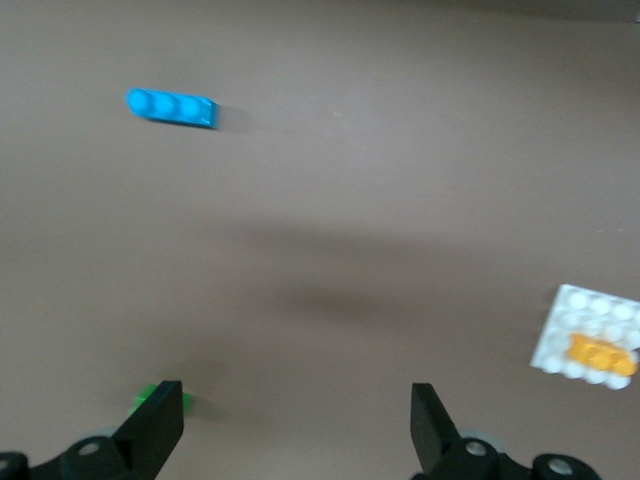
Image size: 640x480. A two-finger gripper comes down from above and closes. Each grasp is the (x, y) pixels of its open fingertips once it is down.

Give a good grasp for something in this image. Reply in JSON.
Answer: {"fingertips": [[175, 130], [178, 88]]}

